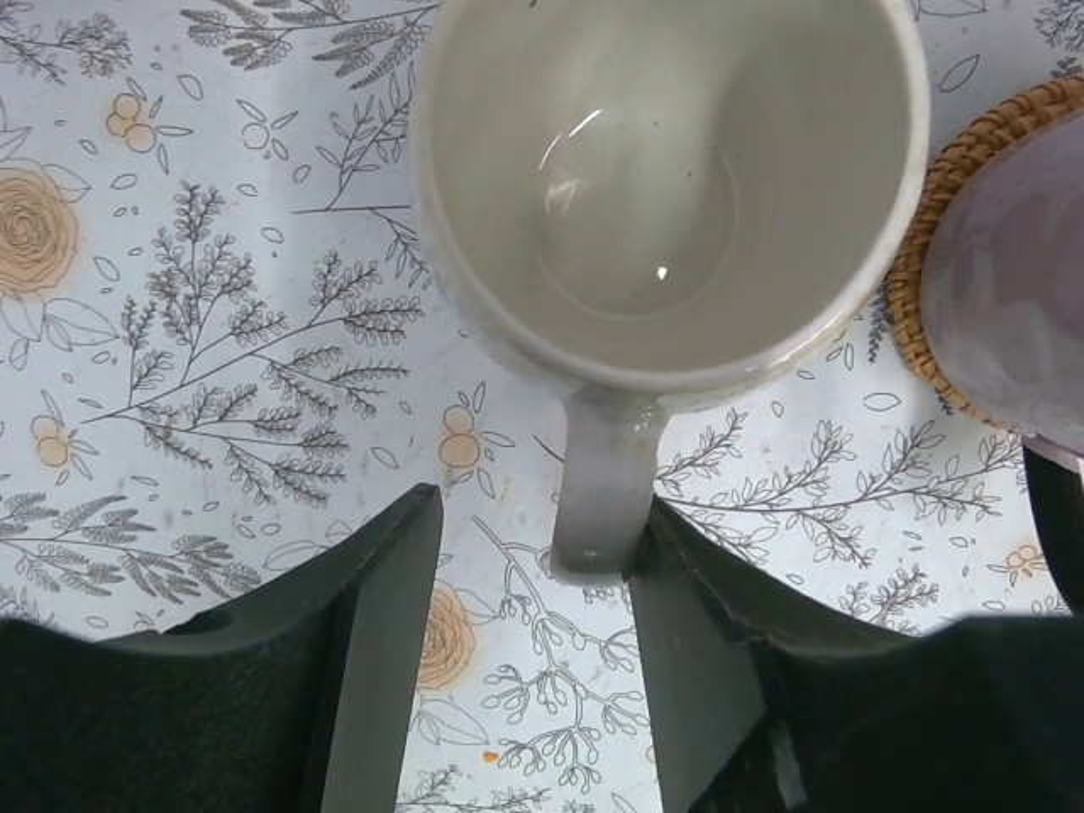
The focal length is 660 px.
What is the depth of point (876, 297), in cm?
18.9
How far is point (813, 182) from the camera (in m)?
0.116
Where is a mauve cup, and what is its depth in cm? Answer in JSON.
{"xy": [1025, 287], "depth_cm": 12.8}
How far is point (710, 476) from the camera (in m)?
0.201
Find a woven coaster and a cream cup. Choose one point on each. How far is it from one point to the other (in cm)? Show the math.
Woven coaster: at (908, 295), depth ~ 18.2 cm
Cream cup: at (669, 168), depth ~ 15.4 cm
Gap across the image ~ 7.6 cm
Depth gap = 18.2 - 15.4 = 2.8 cm
Straight-line distance = sqrt(gap across the image**2 + depth gap**2) = sqrt(7.6**2 + 2.8**2) = 8.1 cm
